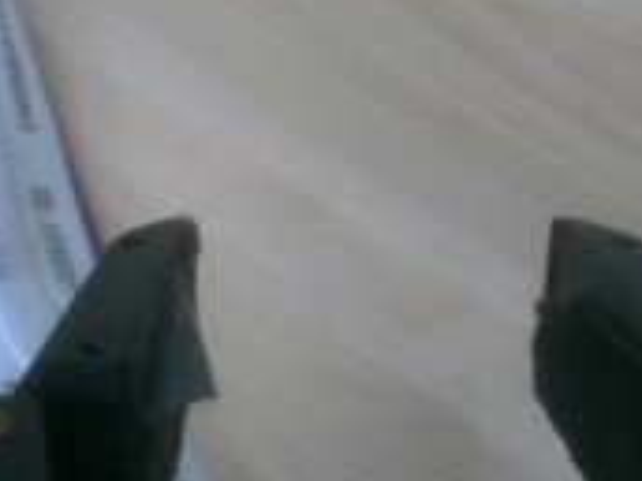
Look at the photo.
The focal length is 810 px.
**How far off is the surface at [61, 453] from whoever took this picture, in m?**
0.069m

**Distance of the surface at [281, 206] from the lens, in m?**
0.163m

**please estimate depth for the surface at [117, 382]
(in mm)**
69mm

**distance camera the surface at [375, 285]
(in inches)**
6.2in

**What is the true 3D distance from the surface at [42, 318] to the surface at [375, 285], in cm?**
6.2cm

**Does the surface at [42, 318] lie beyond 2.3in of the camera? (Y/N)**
Y

